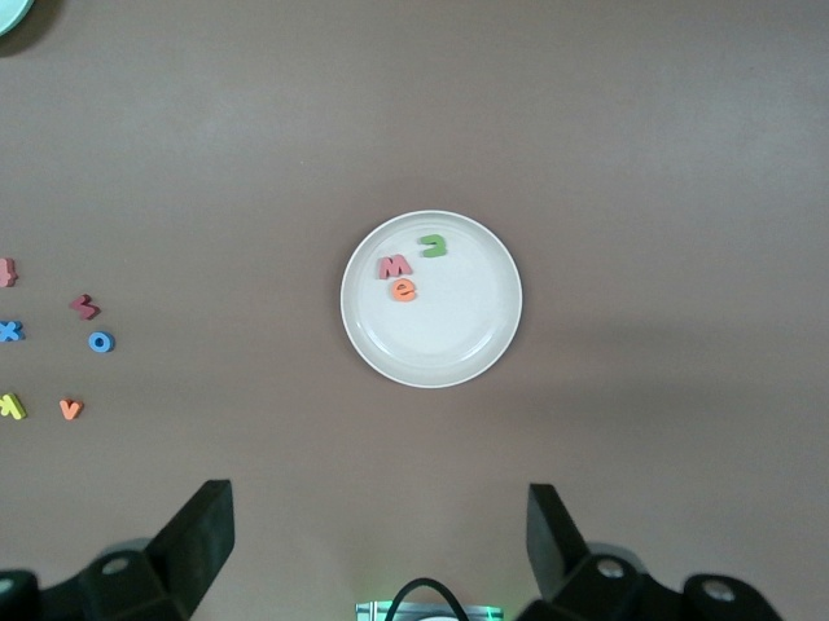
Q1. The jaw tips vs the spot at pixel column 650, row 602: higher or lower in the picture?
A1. higher

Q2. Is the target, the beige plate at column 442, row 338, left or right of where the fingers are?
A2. right

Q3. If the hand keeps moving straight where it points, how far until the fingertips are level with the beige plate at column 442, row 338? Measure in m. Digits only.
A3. 0.415

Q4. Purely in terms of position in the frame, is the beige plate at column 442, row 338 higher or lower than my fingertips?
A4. higher

